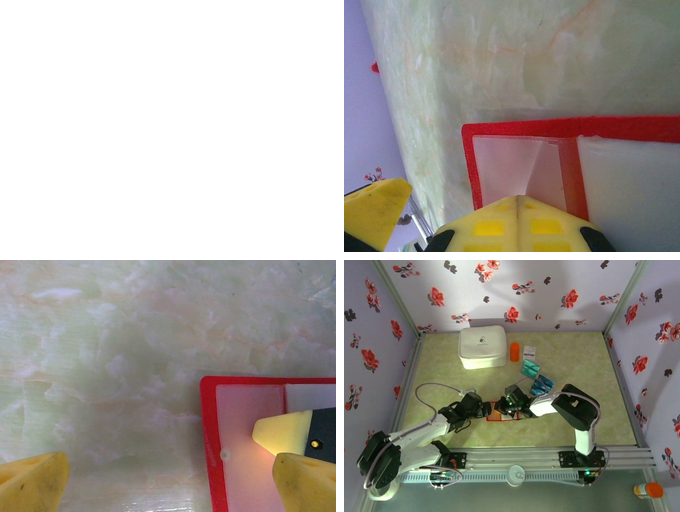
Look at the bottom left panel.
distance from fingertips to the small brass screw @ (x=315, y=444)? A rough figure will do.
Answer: 8 cm
